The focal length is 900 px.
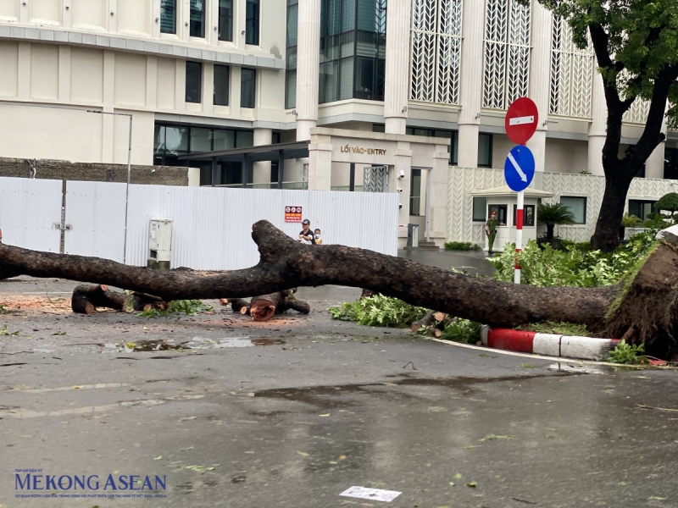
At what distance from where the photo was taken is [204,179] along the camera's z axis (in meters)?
48.3

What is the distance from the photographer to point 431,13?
143ft

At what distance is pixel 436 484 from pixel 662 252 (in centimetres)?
541

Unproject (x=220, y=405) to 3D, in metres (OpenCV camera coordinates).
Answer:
(-0.86, 1.10, 6.50)

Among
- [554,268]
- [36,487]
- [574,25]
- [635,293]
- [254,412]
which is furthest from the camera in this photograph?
[574,25]

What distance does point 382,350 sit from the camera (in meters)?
9.66

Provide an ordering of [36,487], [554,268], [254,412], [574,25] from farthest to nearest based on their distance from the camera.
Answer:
[574,25], [554,268], [254,412], [36,487]

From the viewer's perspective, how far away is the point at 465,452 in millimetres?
5262

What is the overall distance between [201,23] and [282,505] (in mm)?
43057

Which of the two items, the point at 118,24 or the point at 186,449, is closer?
the point at 186,449

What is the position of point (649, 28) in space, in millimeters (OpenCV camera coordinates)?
(8283, -6023, 23906)

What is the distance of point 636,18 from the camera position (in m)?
23.7

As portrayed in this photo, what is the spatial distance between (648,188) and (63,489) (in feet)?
154

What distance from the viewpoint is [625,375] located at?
323 inches

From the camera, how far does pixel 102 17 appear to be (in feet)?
138

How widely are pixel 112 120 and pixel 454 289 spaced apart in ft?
117

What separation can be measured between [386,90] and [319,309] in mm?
28824

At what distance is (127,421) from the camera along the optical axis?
5949mm

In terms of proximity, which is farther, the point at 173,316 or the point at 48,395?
the point at 173,316

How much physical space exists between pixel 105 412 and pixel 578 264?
8.97 m

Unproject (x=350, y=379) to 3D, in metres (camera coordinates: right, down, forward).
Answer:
(0.10, 1.09, 7.78)

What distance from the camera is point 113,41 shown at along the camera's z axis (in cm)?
4175

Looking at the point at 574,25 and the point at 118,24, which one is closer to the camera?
the point at 574,25
